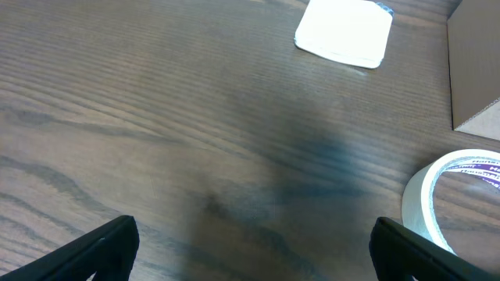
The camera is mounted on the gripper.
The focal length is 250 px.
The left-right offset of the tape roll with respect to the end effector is 6.0 in to the right.
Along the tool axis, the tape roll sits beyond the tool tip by 3.0 in.
